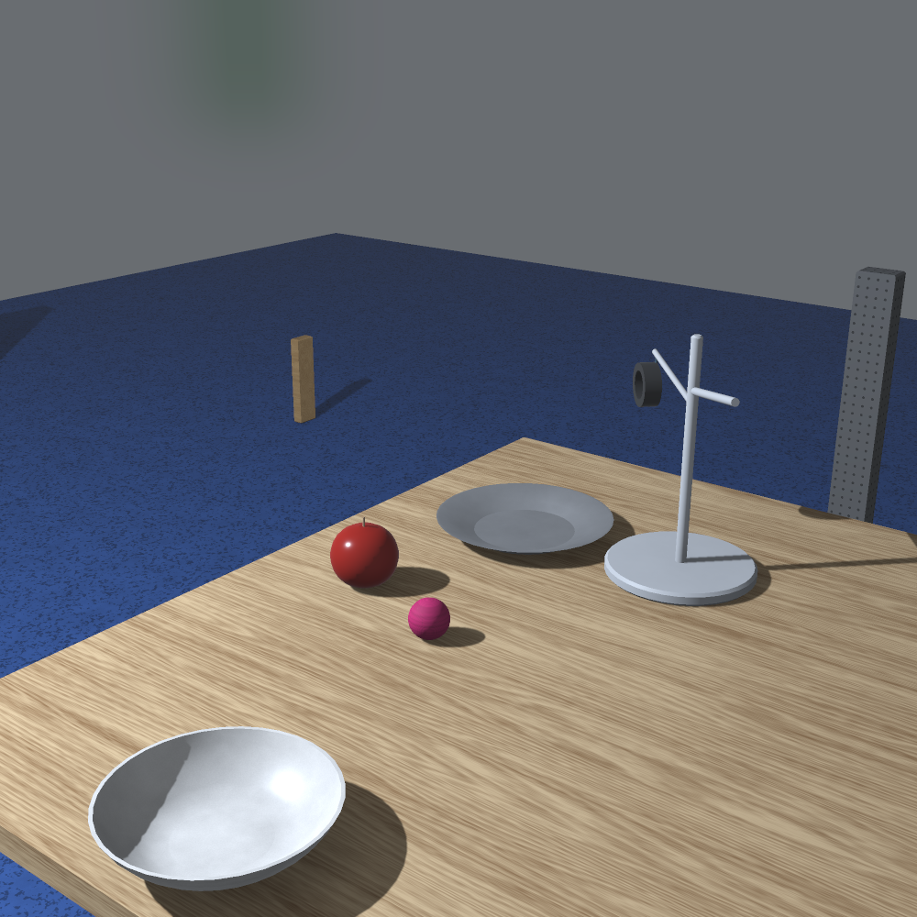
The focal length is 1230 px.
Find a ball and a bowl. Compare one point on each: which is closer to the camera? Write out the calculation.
Ball: at (429, 618), depth ≈ 113.4 cm
Bowl: at (216, 807), depth ≈ 90.9 cm
Depths: 90.9 < 113.4
Answer: bowl
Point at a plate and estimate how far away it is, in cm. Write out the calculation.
Pixel: (524, 518)
Edge pixels: (437, 519), (613, 519)
Span in pixels = 613 − 437 = 176 px
Physical span ≈ 19.7 cm
Distance = focal length × physical span / span in pixels = 1230 × 19.7 / 176 = 137.7 cm
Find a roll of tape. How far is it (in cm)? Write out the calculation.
Pixel: (646, 384)
Edge pixels: (647, 362), (647, 406)
Span in pixels = 406 − 362 = 44 px
Physical span ≈ 4.8 cm
Distance = focal length × physical span / span in pixels = 1230 × 4.8 / 44 = 134.2 cm
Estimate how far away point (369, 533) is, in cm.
123.4
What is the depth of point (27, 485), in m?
3.53
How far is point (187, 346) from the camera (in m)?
4.96
